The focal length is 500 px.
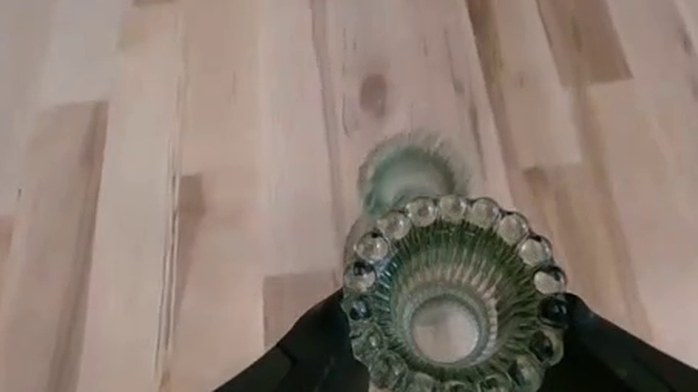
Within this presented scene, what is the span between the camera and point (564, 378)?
0.08 meters

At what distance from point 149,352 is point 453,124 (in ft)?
0.65

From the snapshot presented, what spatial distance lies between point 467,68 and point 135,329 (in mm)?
231

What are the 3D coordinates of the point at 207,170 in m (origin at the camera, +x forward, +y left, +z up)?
(0.286, 0.077, 0.014)

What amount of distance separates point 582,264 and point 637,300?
3.1 cm

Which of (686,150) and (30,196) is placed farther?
(30,196)

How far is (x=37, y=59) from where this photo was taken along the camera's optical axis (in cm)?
33.2

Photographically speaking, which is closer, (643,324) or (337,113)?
(643,324)

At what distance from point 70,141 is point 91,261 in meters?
0.08

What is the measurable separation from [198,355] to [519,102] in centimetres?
22.0

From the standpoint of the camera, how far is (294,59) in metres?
0.31

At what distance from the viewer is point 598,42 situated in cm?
29.6

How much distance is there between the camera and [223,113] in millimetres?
302

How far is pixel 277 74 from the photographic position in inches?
12.20

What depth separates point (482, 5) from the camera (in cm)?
31.7

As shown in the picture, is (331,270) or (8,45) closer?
(331,270)

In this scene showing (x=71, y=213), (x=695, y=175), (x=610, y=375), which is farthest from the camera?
(x=71, y=213)

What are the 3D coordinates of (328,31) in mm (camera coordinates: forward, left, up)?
(320, 12, 103)

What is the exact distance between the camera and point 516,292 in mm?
86

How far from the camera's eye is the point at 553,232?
25.1cm

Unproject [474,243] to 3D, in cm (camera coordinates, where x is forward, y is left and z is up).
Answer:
(8.9, -2.3, -0.9)

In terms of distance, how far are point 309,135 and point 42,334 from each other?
16.7 centimetres

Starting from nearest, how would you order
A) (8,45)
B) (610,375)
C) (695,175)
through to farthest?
1. (610,375)
2. (695,175)
3. (8,45)
